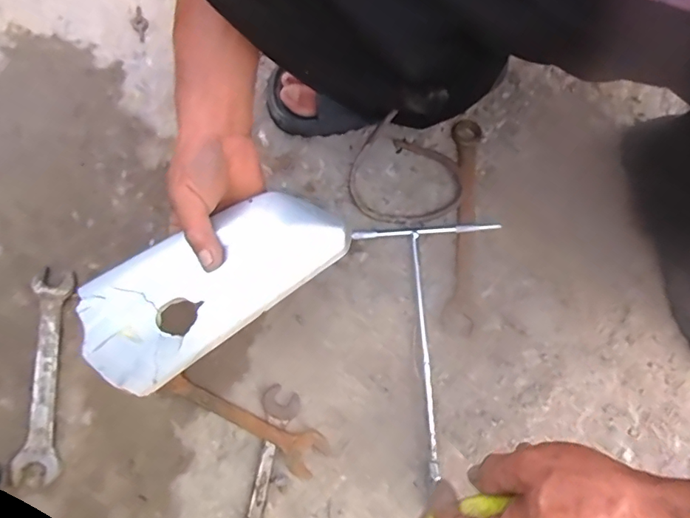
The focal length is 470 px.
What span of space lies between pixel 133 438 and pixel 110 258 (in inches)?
7.65

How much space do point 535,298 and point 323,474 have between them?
28.8 cm

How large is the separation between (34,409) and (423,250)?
43.2 centimetres

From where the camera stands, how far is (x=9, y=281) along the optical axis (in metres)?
0.516

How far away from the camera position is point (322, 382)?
487 mm

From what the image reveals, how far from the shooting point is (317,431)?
0.475 m

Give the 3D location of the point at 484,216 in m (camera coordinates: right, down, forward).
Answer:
(0.157, -0.047, 0.532)

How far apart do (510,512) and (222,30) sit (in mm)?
398

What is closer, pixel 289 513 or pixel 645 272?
pixel 289 513

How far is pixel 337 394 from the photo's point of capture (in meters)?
0.486

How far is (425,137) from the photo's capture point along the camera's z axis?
56.5cm

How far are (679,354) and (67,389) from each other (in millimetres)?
639

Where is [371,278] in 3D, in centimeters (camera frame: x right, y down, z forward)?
(2.9, 2.1, 51.3)

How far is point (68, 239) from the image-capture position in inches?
20.89

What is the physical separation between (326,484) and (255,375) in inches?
5.03

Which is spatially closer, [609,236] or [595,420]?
[595,420]

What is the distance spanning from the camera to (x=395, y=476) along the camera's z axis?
0.464 metres

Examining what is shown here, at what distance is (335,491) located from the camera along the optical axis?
18.18 inches

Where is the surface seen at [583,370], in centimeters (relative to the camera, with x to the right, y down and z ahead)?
(24.9, 11.7, 49.0)

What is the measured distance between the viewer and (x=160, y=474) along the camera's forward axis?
1.541 ft
